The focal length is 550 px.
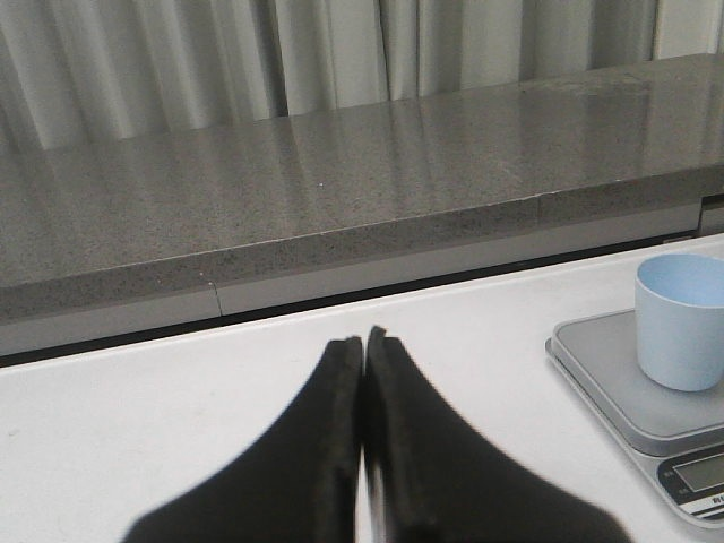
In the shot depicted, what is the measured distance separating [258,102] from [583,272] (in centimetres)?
75.0

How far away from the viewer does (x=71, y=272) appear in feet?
1.912

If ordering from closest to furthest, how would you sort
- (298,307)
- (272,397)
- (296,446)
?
(296,446) → (272,397) → (298,307)

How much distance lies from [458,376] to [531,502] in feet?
1.530

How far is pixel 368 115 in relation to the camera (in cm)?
107.9

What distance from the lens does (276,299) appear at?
63.4 cm

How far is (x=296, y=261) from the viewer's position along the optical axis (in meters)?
0.612

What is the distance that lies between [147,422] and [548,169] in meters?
0.529

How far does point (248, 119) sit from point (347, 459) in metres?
1.152

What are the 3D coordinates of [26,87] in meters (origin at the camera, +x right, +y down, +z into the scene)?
(-0.621, -0.293, 1.033)

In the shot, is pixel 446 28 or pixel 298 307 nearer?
pixel 298 307

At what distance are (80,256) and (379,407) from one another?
609 millimetres

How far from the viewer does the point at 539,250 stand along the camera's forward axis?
0.668m

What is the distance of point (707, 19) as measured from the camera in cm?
120.4

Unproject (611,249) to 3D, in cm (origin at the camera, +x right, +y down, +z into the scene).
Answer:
(30.7, 0.4, 68.9)

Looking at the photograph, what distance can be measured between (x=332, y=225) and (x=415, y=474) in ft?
1.804

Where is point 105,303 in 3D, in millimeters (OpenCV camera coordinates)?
(-275, 61, 598)

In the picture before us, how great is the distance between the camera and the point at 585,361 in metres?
0.457

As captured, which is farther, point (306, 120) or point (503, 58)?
point (503, 58)

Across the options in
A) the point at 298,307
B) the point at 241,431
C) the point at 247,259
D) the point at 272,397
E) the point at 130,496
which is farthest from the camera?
the point at 298,307

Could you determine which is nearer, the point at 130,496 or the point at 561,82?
the point at 130,496

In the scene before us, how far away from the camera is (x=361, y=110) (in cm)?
113.0

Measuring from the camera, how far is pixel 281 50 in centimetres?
110.7
